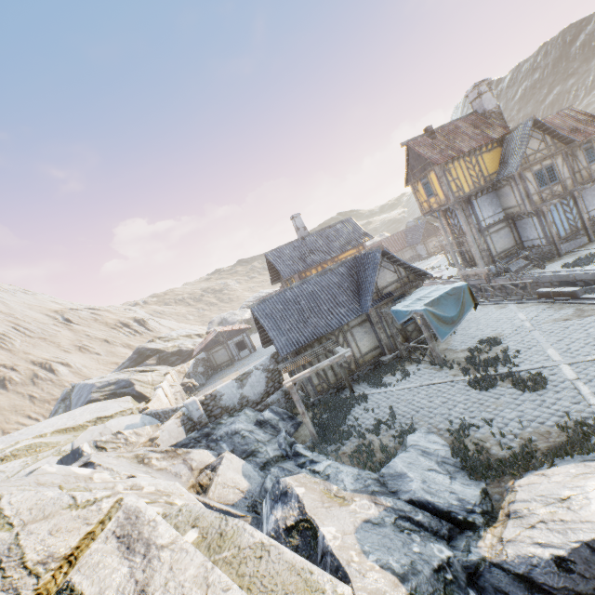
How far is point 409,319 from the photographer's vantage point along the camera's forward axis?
58.7 ft

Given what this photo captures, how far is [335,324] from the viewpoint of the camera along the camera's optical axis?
1648 cm

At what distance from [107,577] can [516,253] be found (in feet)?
96.8

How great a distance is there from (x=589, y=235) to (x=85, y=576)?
102ft

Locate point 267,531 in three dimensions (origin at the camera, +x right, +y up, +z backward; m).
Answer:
(-0.70, -5.42, -6.90)

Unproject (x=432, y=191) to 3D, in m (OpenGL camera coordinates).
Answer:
(10.93, 8.52, -24.03)

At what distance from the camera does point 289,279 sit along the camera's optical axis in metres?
28.7

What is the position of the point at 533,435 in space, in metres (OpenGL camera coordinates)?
(6.73, -3.94, -8.50)

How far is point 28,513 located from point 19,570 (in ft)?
2.36

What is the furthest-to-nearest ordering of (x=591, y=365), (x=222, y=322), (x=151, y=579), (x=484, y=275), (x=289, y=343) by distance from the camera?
(x=222, y=322)
(x=484, y=275)
(x=289, y=343)
(x=591, y=365)
(x=151, y=579)

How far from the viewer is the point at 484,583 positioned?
18.2 ft

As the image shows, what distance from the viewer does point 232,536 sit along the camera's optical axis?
5.18 metres

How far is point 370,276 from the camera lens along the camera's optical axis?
1711 cm

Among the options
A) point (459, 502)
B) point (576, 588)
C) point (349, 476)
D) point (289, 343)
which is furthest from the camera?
point (289, 343)

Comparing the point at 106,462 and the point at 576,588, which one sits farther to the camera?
the point at 106,462

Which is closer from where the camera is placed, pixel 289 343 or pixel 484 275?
pixel 289 343

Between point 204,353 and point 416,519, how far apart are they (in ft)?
110

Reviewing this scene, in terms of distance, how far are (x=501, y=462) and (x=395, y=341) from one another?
30.5 ft

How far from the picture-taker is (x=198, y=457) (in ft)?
38.2

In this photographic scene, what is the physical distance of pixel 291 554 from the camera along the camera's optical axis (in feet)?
16.4

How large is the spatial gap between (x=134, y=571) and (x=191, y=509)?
1952mm

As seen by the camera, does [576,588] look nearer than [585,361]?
Yes

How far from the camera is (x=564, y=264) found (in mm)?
19641
